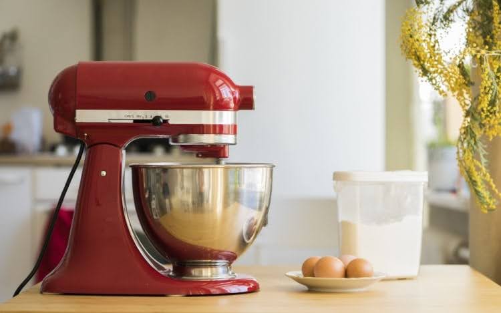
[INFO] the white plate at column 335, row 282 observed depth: 1.758 meters
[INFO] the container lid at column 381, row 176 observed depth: 1.906 meters
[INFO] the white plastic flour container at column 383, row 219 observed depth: 1.917 meters
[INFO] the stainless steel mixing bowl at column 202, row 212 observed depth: 1.755 meters
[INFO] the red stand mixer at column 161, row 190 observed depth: 1.763 meters
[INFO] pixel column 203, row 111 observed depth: 1.793 meters
